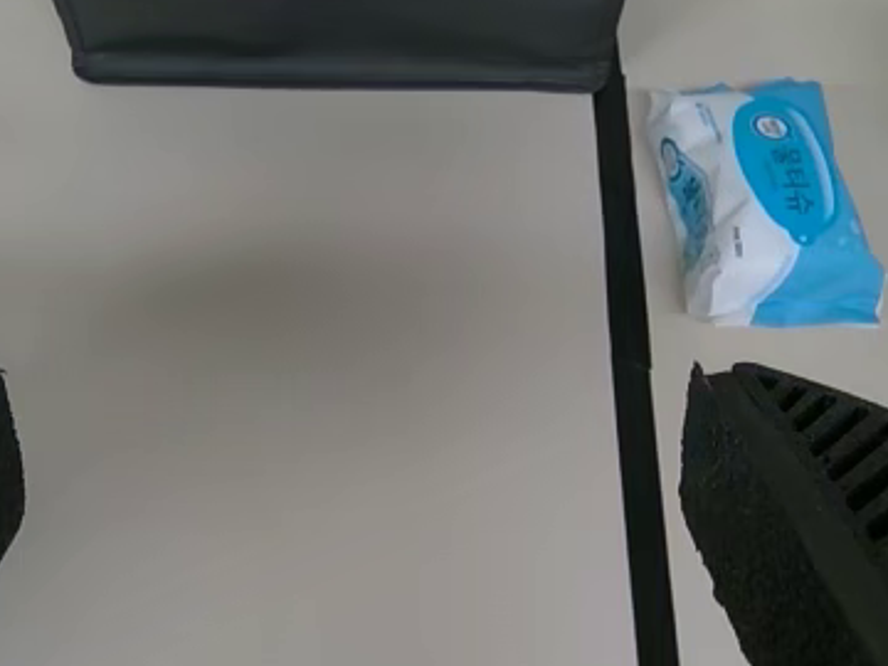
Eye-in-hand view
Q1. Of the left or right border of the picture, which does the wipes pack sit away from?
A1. left

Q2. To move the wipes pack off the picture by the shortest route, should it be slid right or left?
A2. right

